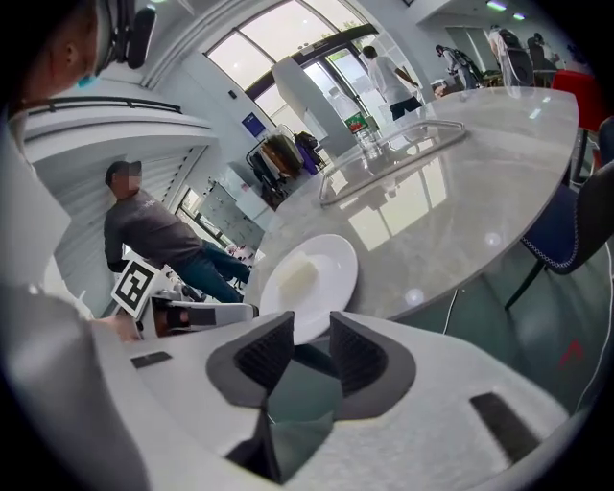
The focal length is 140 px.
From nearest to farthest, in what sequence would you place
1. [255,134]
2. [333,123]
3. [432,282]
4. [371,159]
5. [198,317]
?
[432,282] → [198,317] → [371,159] → [333,123] → [255,134]

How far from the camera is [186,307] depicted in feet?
0.397

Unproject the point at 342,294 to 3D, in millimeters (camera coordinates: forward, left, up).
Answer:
(131, -33, -51)

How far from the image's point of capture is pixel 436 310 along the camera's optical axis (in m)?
0.084

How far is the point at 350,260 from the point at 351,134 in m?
1.885

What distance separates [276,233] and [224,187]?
9.476 feet

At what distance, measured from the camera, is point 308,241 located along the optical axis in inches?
9.04

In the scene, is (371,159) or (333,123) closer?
(371,159)

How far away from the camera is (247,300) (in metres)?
0.266

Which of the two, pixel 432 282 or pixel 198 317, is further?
pixel 198 317

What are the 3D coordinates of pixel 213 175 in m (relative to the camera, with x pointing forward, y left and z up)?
(2.788, 2.162, 1.504)

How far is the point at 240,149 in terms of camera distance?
2573mm

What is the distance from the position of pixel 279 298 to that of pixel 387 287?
13.7cm

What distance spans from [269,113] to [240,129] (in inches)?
28.66

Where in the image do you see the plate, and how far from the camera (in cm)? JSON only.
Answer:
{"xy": [331, 269], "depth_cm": 16.7}

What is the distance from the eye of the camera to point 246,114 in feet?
7.268

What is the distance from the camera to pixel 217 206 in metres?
2.774

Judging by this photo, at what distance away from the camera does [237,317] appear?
0.150m

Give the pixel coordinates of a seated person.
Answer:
[154,241]
